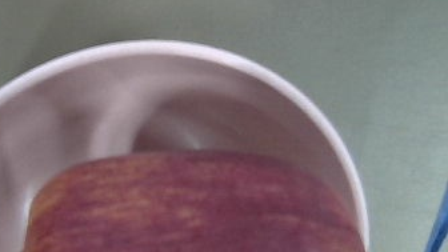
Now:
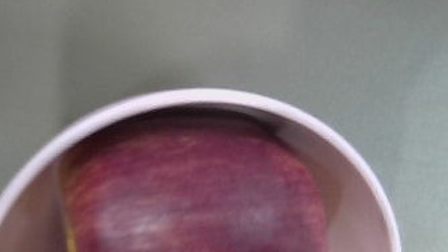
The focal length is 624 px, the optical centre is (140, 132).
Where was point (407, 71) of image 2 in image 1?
[376, 30]
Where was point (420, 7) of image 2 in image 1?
out of view
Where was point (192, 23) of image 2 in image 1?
out of view
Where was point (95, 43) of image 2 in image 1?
out of view
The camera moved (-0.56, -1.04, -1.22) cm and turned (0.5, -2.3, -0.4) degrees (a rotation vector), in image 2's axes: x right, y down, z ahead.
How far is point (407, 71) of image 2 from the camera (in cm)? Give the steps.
In image 1: (376, 30)
Lens distortion: small
Without the rotation = (376, 30) rotated by (-0.5, 2.3, 0.4) degrees = (405, 36)
Parallax in y = 36 − 71 = -35 px
Pixels from centre = 36 − 132 = -96 px
Depth = (focal length × move down − pixels from centre × move ahead) / parallax = (624 × (-1.04) − (-96) × (-1.22)) / (-35) = (-648.96 − 117.12) / (-35) = -766.08 / (-35) = 21.9 cm
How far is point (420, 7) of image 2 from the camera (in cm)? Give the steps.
In image 1: out of view, so can't triangulate
Estimated depth ≈ 21.4 cm
